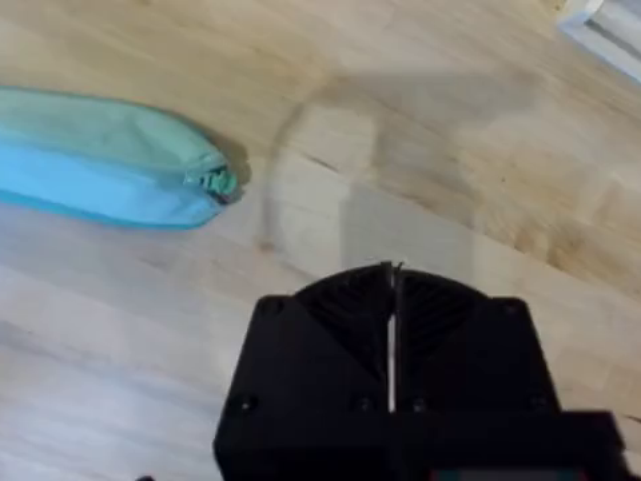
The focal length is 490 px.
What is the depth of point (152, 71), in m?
0.370
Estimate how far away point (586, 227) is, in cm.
43.4
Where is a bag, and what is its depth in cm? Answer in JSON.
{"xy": [96, 159], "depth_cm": 31.0}
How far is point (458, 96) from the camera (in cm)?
39.9
